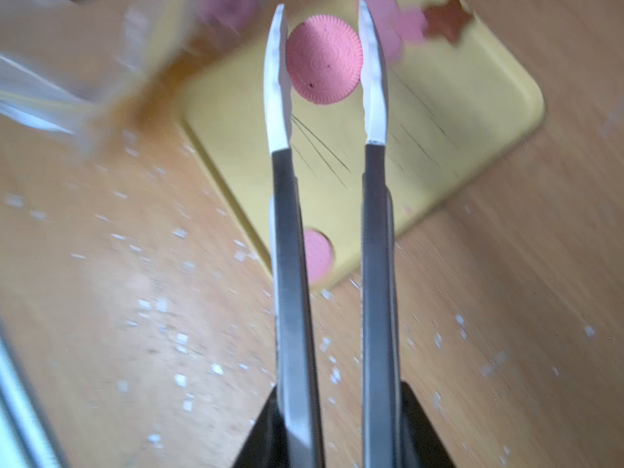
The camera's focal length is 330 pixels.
### In the actual world, the point at (560, 220) is how far from the point at (171, 396), in millimetres?
Around 363 millimeters, point to point.

### How far is the point at (8, 327) from me, looking through this camera, in millimetres?
Looks like 290 millimeters.

### Find the distance between the point at (27, 253) and the camera. Give it in millimetres.
The camera is 301 millimeters from the point at (27, 253).

### Tell me the distance from the viewpoint to the point at (171, 396). Give it in millimetres.
Approximately 274 millimeters.

### What is the distance between the camera and the point at (560, 220), in millimetres?
Its depth is about 287 millimeters.

